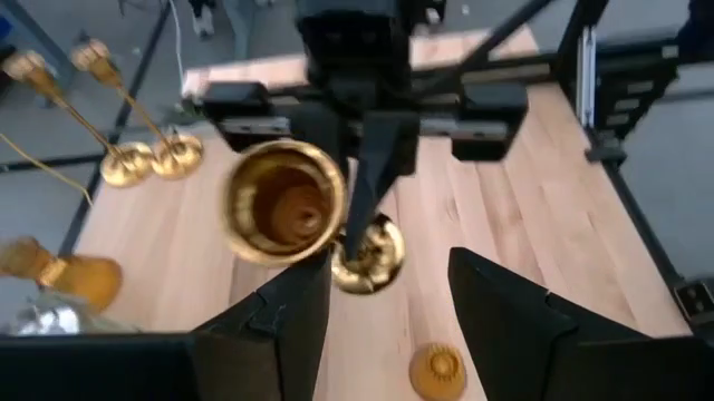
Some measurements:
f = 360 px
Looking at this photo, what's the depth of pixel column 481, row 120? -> Maybe 8.1 inches.
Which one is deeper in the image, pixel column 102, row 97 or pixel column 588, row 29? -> That would be pixel column 102, row 97.
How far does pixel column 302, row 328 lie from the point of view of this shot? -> It's 2.9 inches away.
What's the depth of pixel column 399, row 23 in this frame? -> Looks like 7.0 inches.
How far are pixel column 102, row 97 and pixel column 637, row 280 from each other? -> Roughly 104.8 inches.
